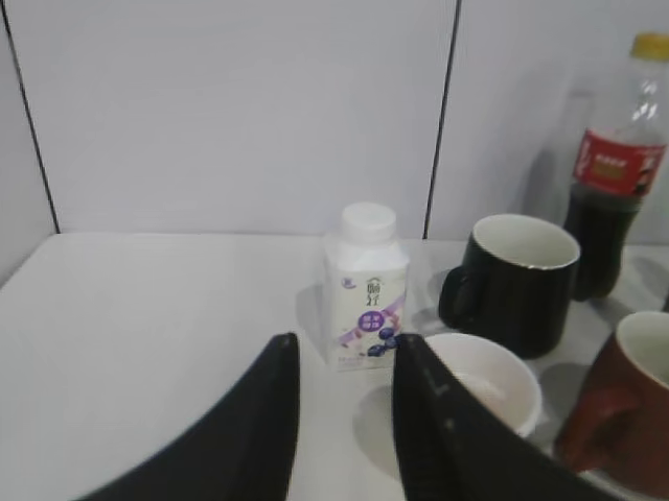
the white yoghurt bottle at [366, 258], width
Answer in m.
0.057m

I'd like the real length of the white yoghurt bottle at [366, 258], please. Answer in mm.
124mm

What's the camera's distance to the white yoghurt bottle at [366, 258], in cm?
34.9cm

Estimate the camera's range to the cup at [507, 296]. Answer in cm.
38.3cm

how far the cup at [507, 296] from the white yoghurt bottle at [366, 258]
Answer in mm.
116mm

